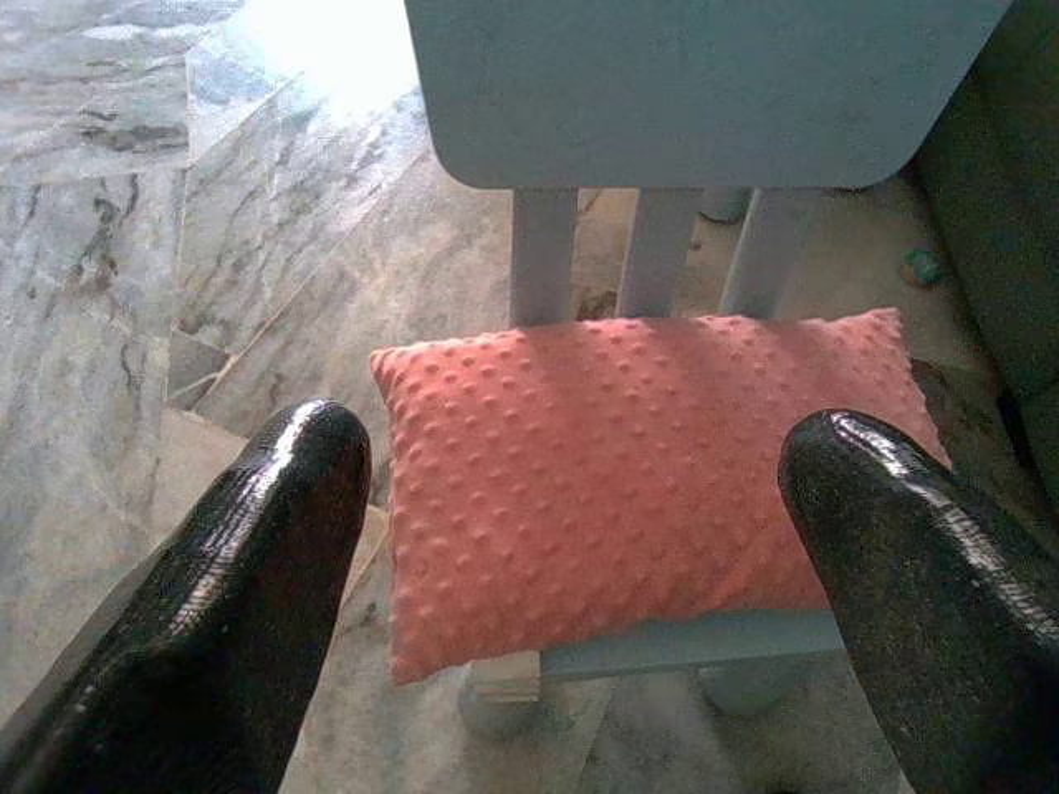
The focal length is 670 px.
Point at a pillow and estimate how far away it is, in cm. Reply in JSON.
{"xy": [646, 473], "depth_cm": 45.2}
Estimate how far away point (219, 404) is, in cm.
87.1
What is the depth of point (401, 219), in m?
1.039
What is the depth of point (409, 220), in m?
1.038
